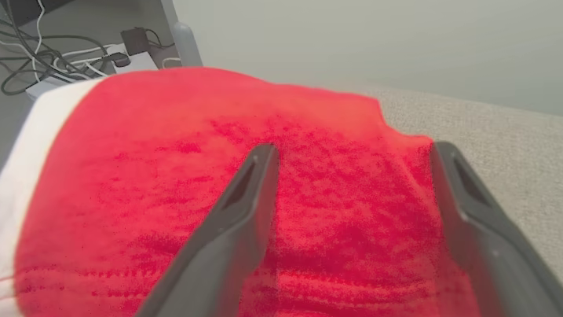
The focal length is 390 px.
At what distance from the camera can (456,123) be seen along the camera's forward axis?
0.947 ft

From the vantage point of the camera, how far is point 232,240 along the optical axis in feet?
0.26

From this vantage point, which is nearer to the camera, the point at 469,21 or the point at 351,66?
the point at 469,21

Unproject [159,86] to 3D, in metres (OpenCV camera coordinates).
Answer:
(-0.042, -0.026, 0.147)

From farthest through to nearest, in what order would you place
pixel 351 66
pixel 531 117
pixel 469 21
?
pixel 351 66 → pixel 469 21 → pixel 531 117

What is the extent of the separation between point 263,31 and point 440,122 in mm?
467

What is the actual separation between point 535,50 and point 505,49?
4.2 cm

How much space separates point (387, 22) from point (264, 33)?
0.747 feet

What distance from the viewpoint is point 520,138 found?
0.874ft

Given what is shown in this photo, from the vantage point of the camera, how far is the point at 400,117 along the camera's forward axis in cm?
30.1

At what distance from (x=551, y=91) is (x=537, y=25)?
11.5 centimetres

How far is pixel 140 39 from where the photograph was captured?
113.1 centimetres

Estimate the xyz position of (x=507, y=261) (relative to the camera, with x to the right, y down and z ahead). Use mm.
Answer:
(40, 19, 64)

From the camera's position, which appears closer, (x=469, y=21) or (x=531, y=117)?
(x=531, y=117)

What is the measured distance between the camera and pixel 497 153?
0.26 meters

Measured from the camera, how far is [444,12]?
1.694 feet

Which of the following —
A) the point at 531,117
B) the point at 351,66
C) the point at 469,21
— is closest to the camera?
the point at 531,117

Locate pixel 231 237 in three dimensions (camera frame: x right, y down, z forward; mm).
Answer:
(-9, 15, 80)

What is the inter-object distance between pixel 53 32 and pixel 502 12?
4.461 ft

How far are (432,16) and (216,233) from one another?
550mm

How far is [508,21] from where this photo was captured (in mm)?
481

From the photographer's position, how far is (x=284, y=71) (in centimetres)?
72.9
